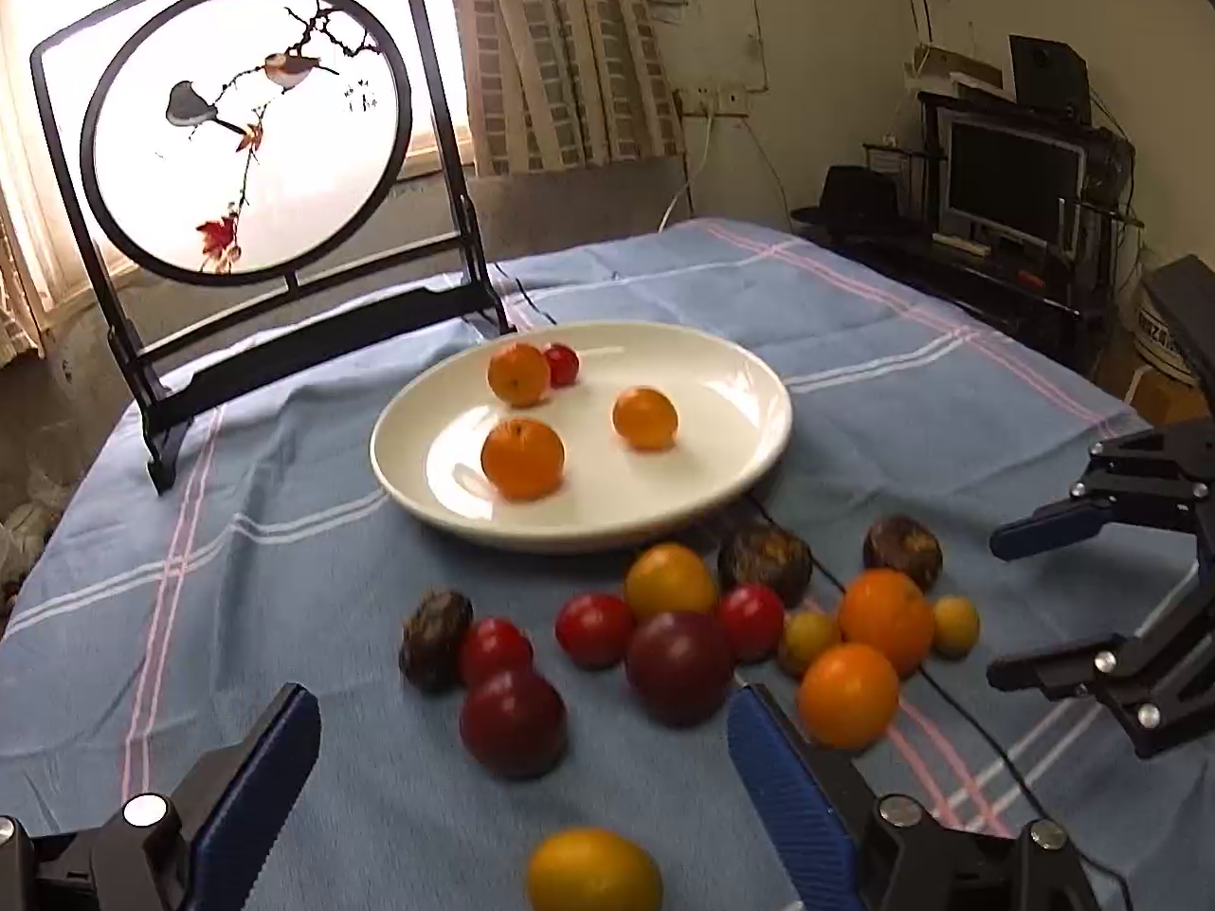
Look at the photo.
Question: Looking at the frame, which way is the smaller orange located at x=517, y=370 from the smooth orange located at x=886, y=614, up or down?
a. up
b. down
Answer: a

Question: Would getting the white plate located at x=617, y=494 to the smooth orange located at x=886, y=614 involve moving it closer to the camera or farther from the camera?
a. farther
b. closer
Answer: b

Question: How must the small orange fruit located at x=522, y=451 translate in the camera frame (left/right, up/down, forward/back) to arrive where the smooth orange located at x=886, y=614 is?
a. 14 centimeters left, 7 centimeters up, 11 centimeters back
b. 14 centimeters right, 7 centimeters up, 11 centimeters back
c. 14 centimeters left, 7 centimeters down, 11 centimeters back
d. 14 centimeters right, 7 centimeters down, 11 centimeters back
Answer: d

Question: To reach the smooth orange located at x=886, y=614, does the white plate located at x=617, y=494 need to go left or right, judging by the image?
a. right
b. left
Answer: a

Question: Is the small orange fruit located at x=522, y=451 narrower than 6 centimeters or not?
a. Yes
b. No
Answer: a

